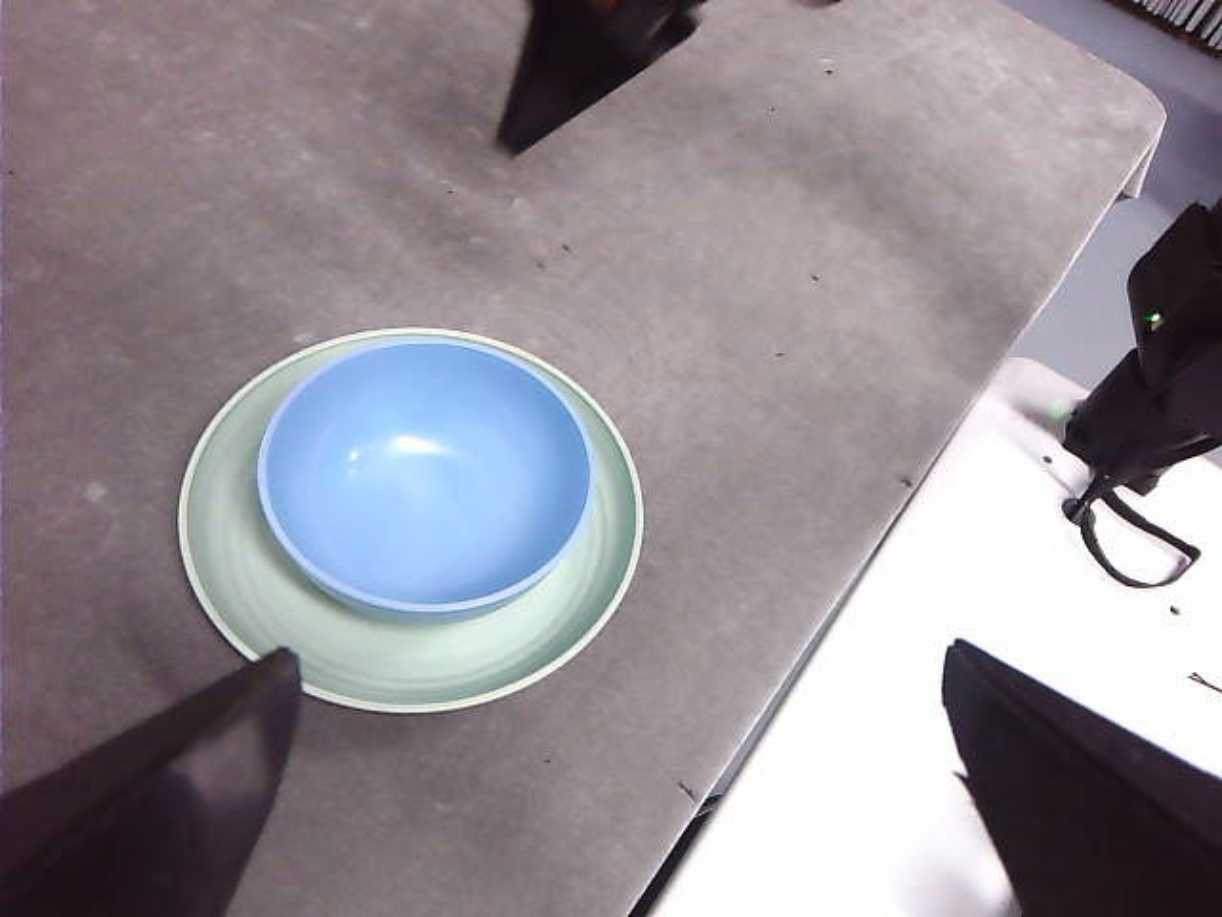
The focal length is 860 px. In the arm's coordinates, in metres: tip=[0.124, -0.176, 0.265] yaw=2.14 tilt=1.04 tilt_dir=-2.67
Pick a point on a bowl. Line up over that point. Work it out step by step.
Bowl: pixel (424, 480)
Spot straight below the gripper: below the image
Error right in the image ≈ -0.061 m
Error up in the image ≈ 0.198 m
Image right, in the arm's axes = (cos(yaw), sin(yaw)) = (cos(2.14), sin(2.14)) = (-0.539, 0.842)
Image up, in the arm's axes = (-sin(yaw), cos(yaw)) = (-0.842, -0.539)
Move = error right × image right + error up × image up = -0.061 × (-0.539, 0.842) + 0.198 × (-0.842, -0.539) = (-0.134, -0.158) m
New position = tip + move = (0.124, -0.176) + (-0.134, -0.158) = (-0.010, -0.334) m
Length of the move = √((-0.134)² + (-0.158)²) = 0.207 m
Already lined up (within 0.02 m)? 0.207 ≥ 0.02, so no
